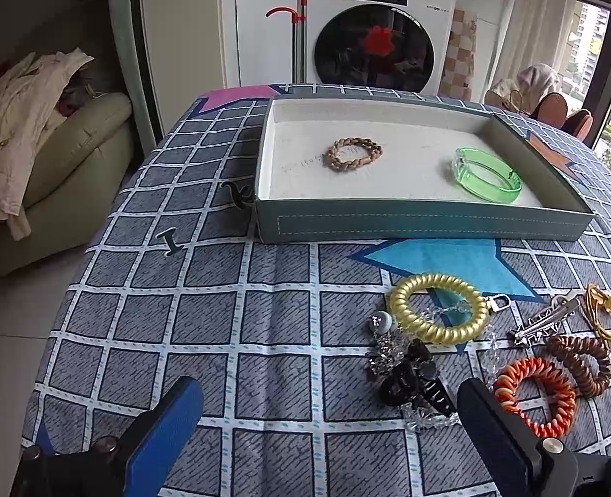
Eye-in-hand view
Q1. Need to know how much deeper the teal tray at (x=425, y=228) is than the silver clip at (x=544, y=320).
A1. 5 cm

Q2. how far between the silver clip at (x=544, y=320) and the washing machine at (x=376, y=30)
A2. 124 cm

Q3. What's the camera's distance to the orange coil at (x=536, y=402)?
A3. 12 cm

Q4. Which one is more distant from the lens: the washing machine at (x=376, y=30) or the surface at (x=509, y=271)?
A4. the washing machine at (x=376, y=30)

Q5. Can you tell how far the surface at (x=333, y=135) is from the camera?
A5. 31 cm

